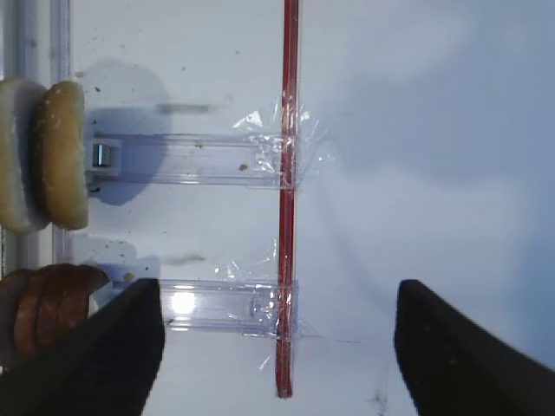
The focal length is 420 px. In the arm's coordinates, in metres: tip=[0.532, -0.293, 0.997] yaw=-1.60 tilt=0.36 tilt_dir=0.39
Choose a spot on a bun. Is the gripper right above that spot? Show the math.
Bun: pixel (22, 212)
Where the gripper would land: (316, 227)
Gap right in the picture ≈ -0.148 m
Gap up in the picture ≈ 0.017 m
Picture right, in the arm's axes = (cos(yaw), sin(yaw)) = (cos(-1.60), sin(-1.60)) = (-0.029, -1.000)
Picture up, in the arm's axes = (-sin(yaw), cos(yaw)) = (1.000, -0.029)
Move = gap right * picture right + gap up * picture up = -0.148 * (-0.029, -1.000) + 0.017 * (1.000, -0.029) = (0.021, 0.148) m
Goal = tip + move = (0.532, -0.293) + (0.021, 0.148) = (0.553, -0.145) m
Length of the move = sqrt(0.021^2 + 0.148^2) = 0.149 m
Lined up (within 0.02 m)? 0.149 >= 0.02, so no
